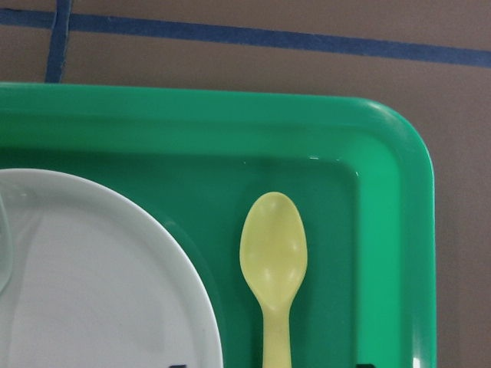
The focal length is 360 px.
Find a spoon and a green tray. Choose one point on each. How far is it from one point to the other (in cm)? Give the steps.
Spoon: at (273, 244), depth ~ 17.8 cm
Green tray: at (193, 155), depth ~ 18.8 cm
Gap across the image ~ 6.2 cm
Depth gap = 18.8 - 17.8 = 1.0 cm
Total distance = sqrt(gap across the image**2 + depth gap**2) = sqrt(6.2**2 + 1.0**2) = 6.3 cm
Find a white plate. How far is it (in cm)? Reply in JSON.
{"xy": [103, 291], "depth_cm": 17.5}
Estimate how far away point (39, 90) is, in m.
0.159
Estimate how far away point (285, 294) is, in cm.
17.4
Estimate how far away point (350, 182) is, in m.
0.191
